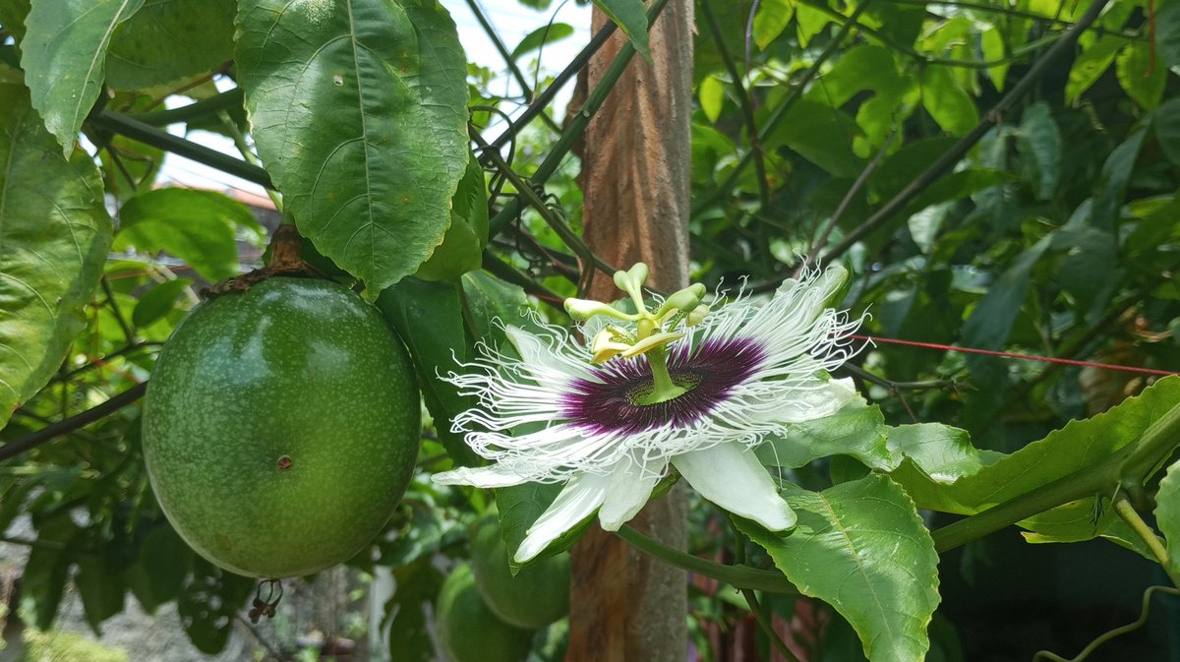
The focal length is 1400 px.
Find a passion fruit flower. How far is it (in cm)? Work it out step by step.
Location: (654, 399)
Edge pixels: (435, 477), (855, 349)
Size in the image = sqrt((855 - 435)^2 + (477 - 349)^2) = 439 px
Physical size ≈ 9.9 cm
Depth = focal length * physical size / size in the image = 1400 * 9.9 / 439 = 31.6 cm
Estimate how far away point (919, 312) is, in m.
0.591
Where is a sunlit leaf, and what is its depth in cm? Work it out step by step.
Location: (187, 228)
Edge pixels: (119, 213), (256, 226)
Size in the image = sqrt((256 - 119)^2 + (226 - 213)^2) = 138 px
Physical size ≈ 5.0 cm
Depth = focal length * physical size / size in the image = 1400 * 5.0 / 138 = 50.7 cm
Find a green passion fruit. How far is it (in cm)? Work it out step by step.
Location: (282, 427)
Edge pixels: (247, 573), (315, 281)
Size in the image = sqrt((315 - 247)^2 + (573 - 281)^2) = 300 px
Physical size ≈ 7.0 cm
Depth = focal length * physical size / size in the image = 1400 * 7.0 / 300 = 32.7 cm
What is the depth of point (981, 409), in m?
0.551
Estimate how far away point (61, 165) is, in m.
0.344
